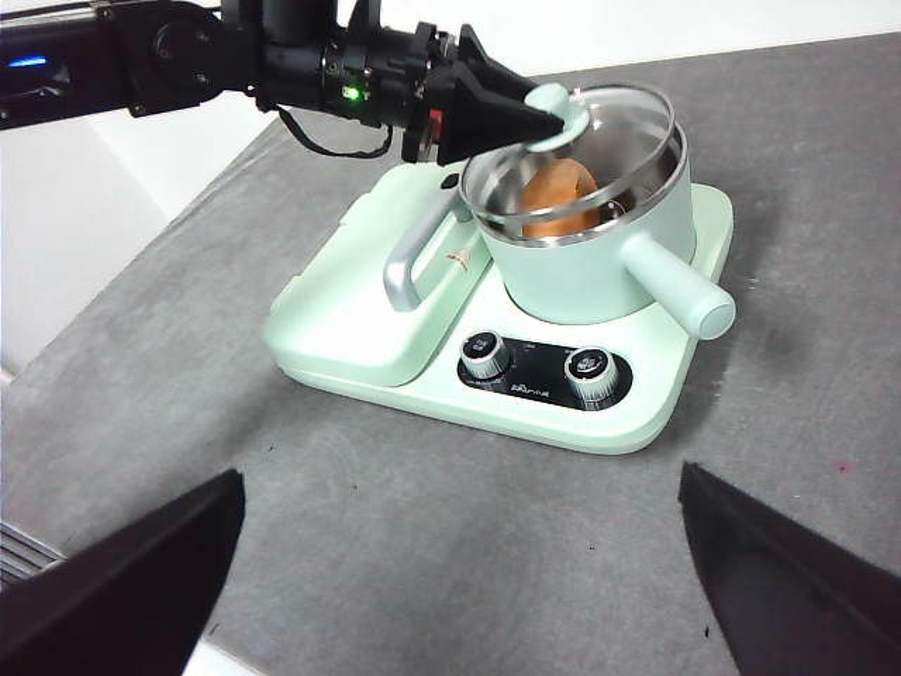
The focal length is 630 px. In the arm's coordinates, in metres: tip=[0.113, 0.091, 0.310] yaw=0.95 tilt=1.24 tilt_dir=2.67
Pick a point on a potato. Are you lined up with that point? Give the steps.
Potato: at (558, 196)
Going straight down, the gripper lands: below the image
Offset right in the image ≈ 0.013 m
Offset up in the image ≈ 0.327 m
Image right, in the arm's axes = (cos(yaw), sin(yaw)) = (cos(0.95), sin(0.95)) = (0.582, 0.813)
Image up, in the arm's axes = (-sin(yaw), cos(yaw)) = (-0.813, 0.582)
Move = offset right * image right + offset up * image up = 0.013 * (0.582, 0.813) + 0.327 * (-0.813, 0.582) = (-0.258, 0.201) m
Goal = tip + move = (0.113, 0.091) + (-0.258, 0.201) = (-0.145, 0.292) m
Distance to move = sqrt((-0.258)^2 + 0.201^2) = 0.327 m
Lined up (within 0.02 m)? 0.327 >= 0.02, so no
